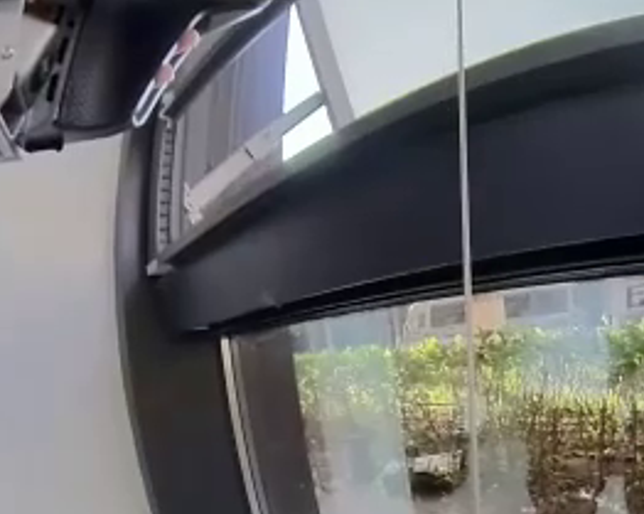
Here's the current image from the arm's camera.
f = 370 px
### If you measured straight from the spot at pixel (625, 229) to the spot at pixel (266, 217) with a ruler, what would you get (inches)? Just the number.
9.0

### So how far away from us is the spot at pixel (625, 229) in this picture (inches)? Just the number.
4.5

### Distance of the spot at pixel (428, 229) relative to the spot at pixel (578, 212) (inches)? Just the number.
2.9

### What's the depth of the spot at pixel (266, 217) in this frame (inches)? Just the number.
11.2

